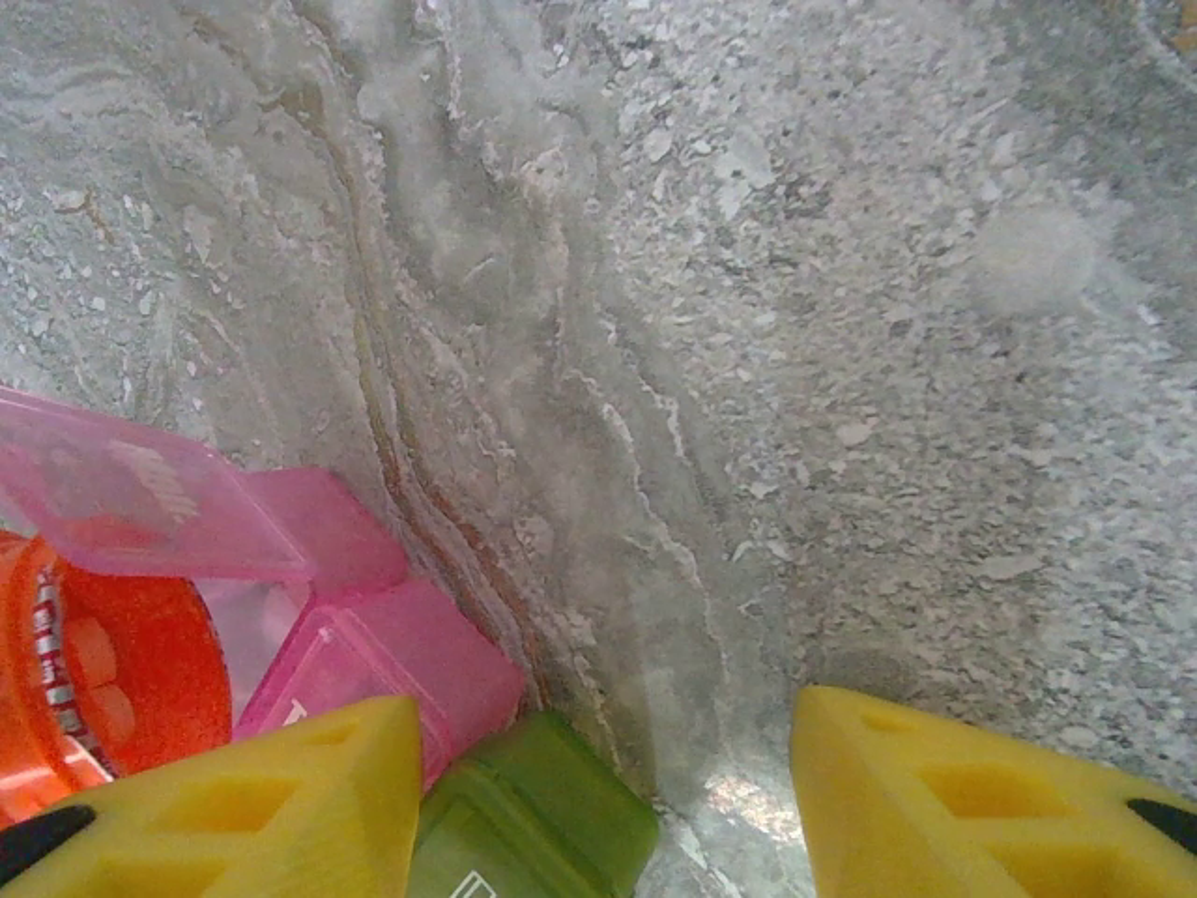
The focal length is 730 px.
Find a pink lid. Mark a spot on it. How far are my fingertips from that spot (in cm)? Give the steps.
Where the fingertips would meet: pixel (609, 726), depth ≈ 9.3 cm
Pink lid: pixel (401, 640), depth ≈ 10.1 cm
Forward = object depth - fingertip depth = 10.1 - 9.3 = 0.8 cm
Right of the fingertips ≈ -2.9 cm
Down from the fingertips ≈ -0.9 cm
Total distance = √(forward² + right² + down²) = √(0.8² + (-2.9)² + (-0.9)²) = 3.1 cm
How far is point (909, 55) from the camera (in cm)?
8.3
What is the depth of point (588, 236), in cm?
10.3
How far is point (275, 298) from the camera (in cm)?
13.0
